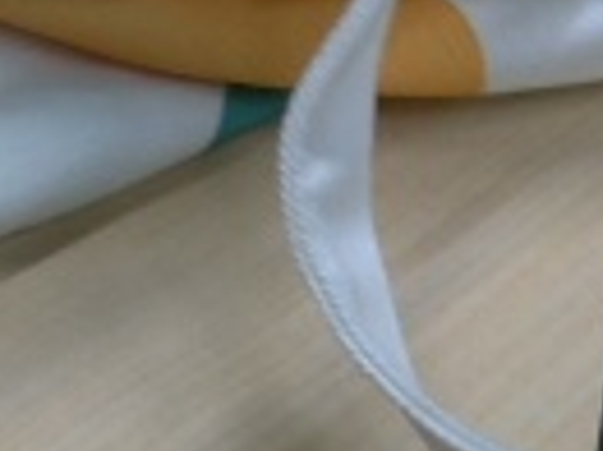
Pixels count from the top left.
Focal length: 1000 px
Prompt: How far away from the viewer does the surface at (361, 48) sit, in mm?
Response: 134

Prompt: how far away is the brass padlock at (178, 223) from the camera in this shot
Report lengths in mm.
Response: brass padlock not found

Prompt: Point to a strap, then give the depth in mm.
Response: (356, 260), 142 millimetres

